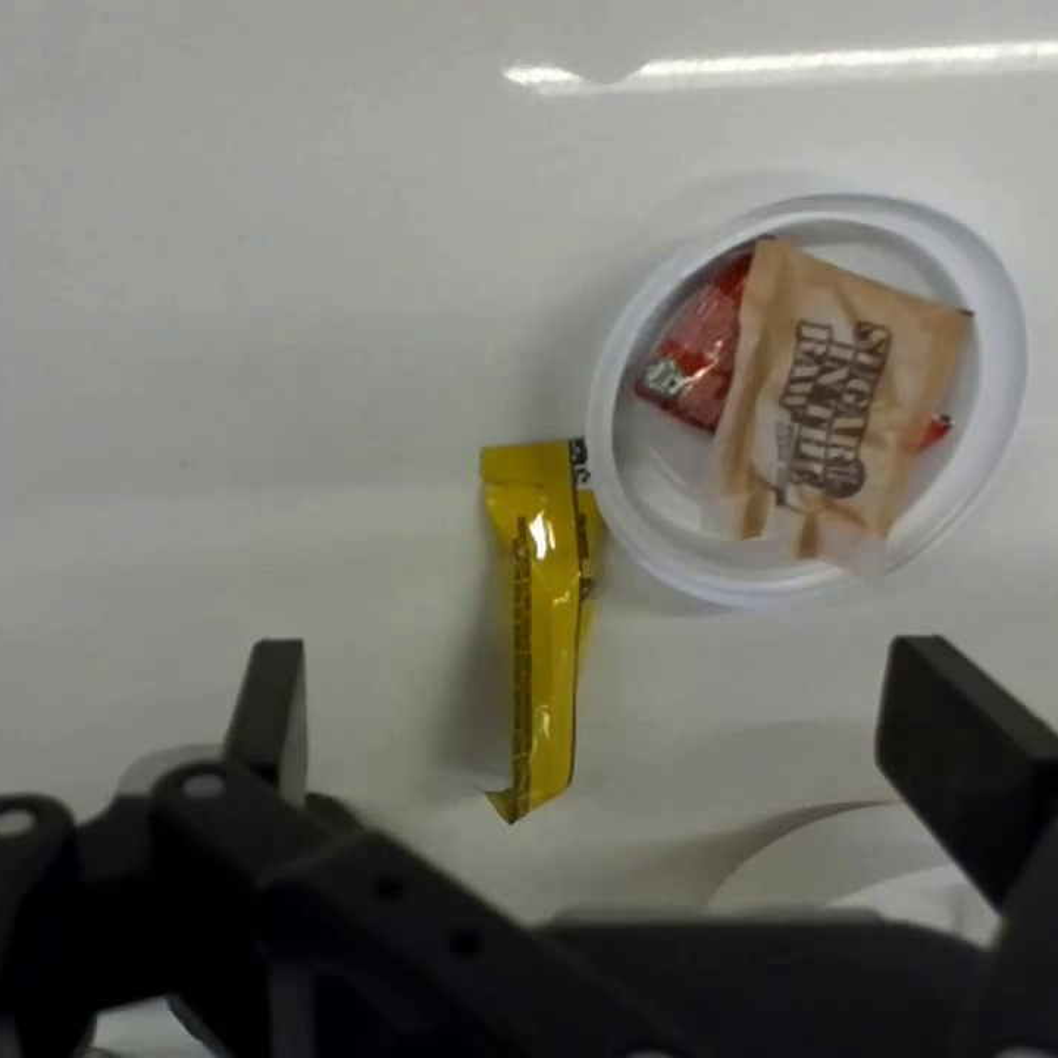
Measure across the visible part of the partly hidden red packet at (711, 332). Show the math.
Physical size ≈ 3.6 cm
Edges: (671, 413), (752, 252)
Apparent size = √((752 - 671)² + (413 - 252)²) = 180 px
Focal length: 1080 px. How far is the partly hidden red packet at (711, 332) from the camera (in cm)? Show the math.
Distance from the camera = focal length × physical size / apparent size = 1080 × 3.6 / 180 = 21.6 cm
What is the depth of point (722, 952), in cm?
9.2
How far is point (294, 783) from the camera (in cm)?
13.3
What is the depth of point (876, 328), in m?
0.209
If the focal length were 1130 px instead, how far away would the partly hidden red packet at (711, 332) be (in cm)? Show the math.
Distance from the camera = focal length × physical size / apparent size = 1130 × 3.6 / 180 = 22.6 cm
